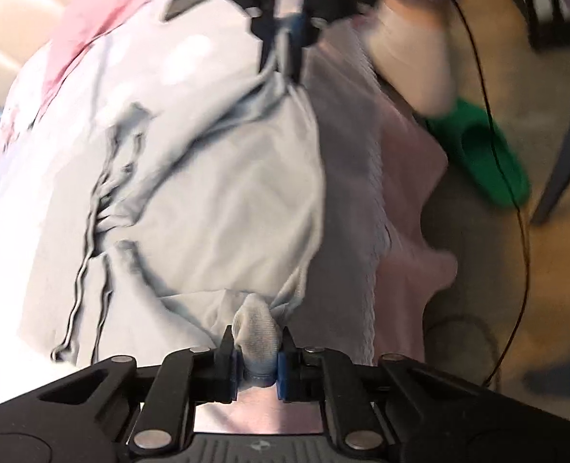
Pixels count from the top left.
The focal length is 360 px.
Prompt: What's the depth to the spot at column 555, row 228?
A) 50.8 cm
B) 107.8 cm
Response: A) 50.8 cm

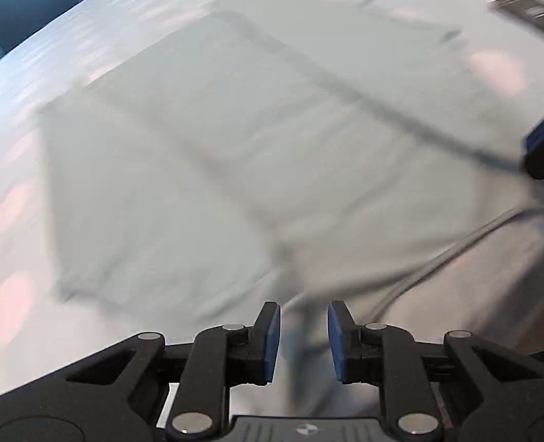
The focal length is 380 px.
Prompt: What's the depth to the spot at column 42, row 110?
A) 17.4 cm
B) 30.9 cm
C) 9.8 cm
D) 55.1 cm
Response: D) 55.1 cm

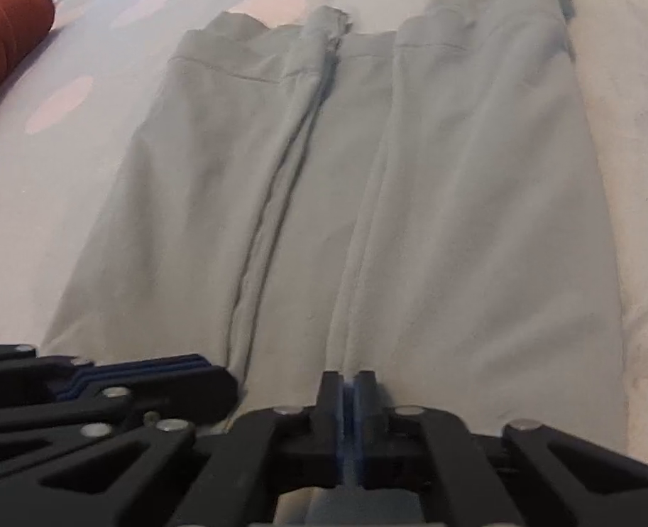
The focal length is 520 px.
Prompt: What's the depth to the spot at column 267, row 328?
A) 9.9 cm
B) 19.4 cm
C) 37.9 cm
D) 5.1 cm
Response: B) 19.4 cm

